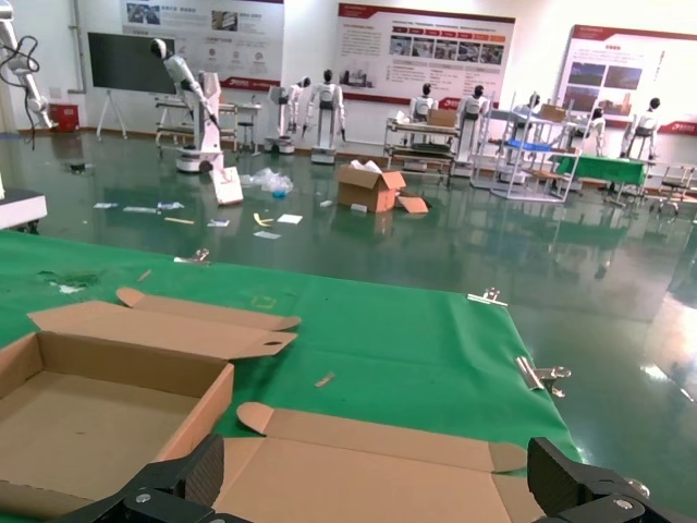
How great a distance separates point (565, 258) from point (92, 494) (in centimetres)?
408.9

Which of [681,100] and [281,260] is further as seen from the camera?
[681,100]

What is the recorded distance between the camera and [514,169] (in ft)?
21.50

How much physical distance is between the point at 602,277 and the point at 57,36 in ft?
27.76

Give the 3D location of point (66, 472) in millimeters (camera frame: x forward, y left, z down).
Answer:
(378, 254, 186)

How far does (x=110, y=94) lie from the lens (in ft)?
23.52

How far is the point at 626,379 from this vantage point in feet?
6.78

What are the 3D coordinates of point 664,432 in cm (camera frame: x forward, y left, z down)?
(172.4, -128.4, 68.5)

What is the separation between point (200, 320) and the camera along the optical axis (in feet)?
2.12

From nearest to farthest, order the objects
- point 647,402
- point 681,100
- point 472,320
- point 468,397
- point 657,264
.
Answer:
point 468,397 < point 472,320 < point 647,402 < point 657,264 < point 681,100

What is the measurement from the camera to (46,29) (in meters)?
6.74

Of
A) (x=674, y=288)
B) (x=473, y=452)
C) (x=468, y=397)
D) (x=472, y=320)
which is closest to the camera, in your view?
(x=473, y=452)

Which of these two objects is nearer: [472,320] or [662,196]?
[472,320]

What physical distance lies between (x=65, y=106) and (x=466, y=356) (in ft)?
28.45

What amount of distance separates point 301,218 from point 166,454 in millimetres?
3792

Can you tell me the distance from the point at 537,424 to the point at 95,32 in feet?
28.90

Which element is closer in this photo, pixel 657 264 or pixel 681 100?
pixel 657 264

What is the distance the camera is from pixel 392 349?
63.3 centimetres

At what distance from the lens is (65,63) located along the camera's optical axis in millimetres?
6940

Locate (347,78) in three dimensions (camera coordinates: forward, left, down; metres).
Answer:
(7.120, 0.048, -3.103)

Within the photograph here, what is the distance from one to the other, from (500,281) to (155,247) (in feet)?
8.23

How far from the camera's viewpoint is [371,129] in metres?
7.31

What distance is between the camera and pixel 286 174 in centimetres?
593.3
